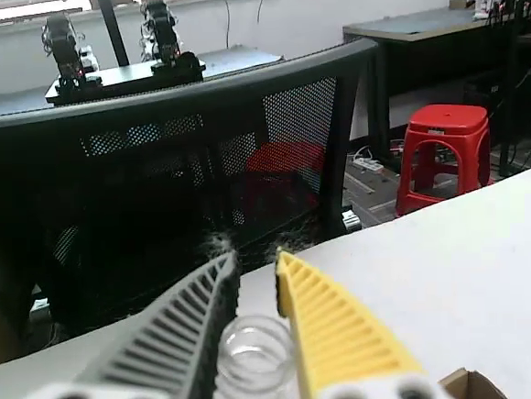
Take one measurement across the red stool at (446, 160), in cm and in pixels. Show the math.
Actual span ≈ 37.8 cm
Endpoints: (401, 160), (489, 160)
Span in the image = 489 - 401 = 88 px
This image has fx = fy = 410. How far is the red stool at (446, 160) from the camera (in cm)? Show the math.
Depth = focal length * actual span / span in the image = 410 * 37.8 / 88 = 176.1 cm
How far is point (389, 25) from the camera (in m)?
2.291
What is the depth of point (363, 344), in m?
0.090
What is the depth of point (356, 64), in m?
0.470
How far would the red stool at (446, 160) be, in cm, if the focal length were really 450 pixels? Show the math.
Depth = focal length * actual span / span in the image = 450 * 37.8 / 88 = 193.3 cm
